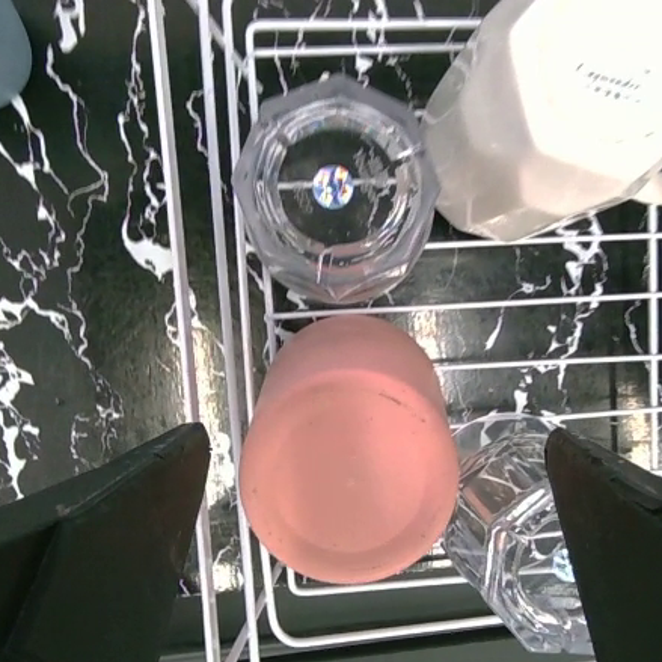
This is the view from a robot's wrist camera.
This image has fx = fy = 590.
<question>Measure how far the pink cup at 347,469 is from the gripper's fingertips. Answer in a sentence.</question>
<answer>Measured from the fingertips, the pink cup at 347,469 is 1.5 centimeters away.</answer>
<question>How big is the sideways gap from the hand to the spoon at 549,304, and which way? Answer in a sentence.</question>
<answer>This photo doesn't show any spoon.</answer>
